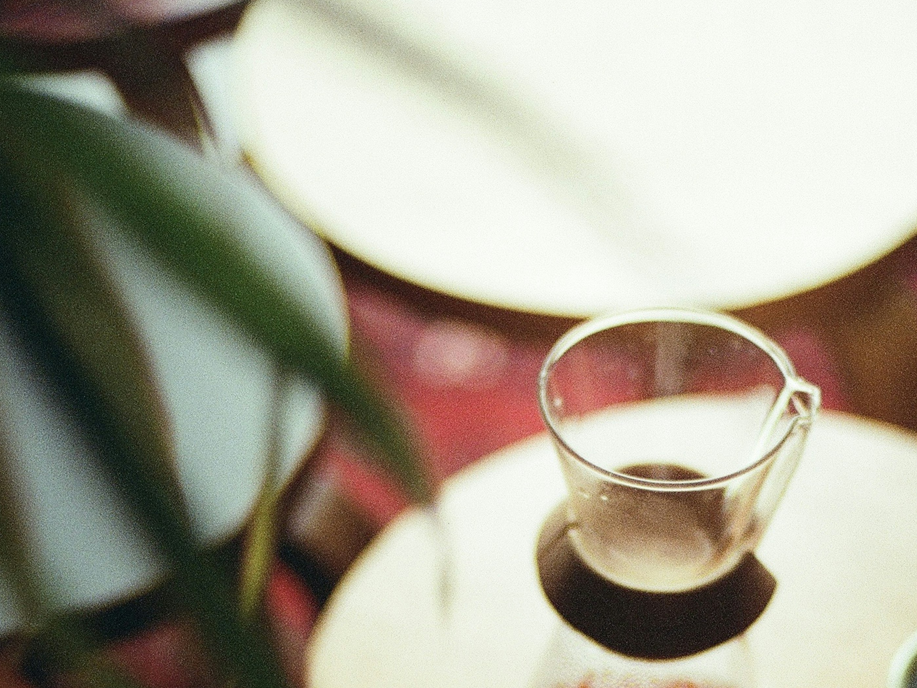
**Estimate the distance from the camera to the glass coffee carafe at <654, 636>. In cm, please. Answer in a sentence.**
The glass coffee carafe at <654, 636> sits 78cm from the camera.

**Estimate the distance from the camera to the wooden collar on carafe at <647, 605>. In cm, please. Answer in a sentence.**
The wooden collar on carafe at <647, 605> sits 78cm from the camera.

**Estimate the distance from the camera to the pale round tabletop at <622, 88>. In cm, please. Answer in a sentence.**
The pale round tabletop at <622, 88> sits 118cm from the camera.

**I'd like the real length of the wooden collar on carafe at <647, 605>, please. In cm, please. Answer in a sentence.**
In real life, the wooden collar on carafe at <647, 605> is about 7cm long.

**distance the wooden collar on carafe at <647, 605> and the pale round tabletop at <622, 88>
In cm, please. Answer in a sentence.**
The distance separating the wooden collar on carafe at <647, 605> and the pale round tabletop at <622, 88> is roughly 48cm.

